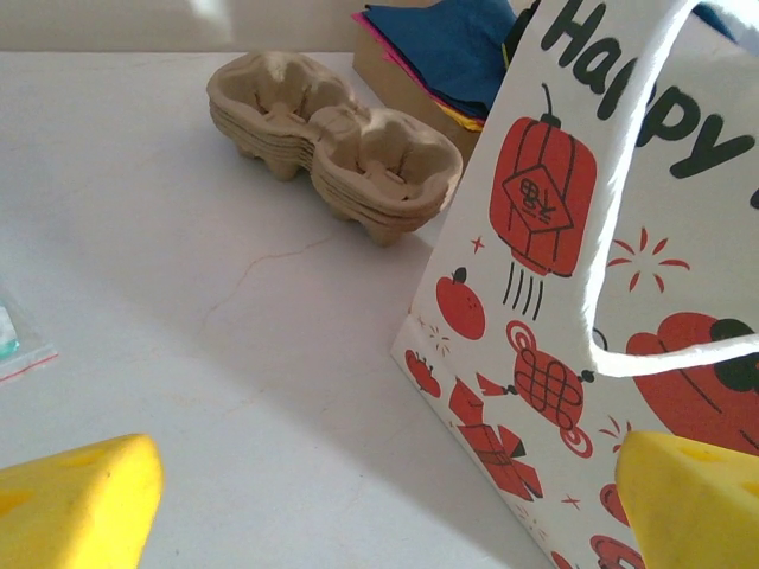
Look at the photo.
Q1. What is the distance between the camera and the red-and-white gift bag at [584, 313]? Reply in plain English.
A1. Depth: 17.2cm.

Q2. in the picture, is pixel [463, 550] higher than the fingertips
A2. No.

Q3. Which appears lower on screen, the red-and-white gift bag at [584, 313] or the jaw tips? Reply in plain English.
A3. The jaw tips are lower in the photo.

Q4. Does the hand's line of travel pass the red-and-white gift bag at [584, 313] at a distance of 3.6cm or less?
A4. No.

